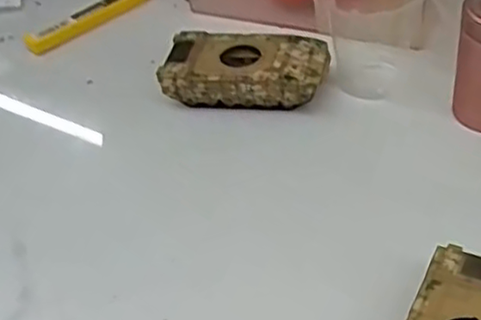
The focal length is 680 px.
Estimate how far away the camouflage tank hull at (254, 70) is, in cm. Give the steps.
Endpoints: (158, 67), (326, 74)
True span ≈ 10.2 cm
Span in the image = √((326 - 158)² + (74 - 67)²) = 168 px
Distance = focal length · true span / span in the image = 680 · 10.2 / 168 = 41.3 cm
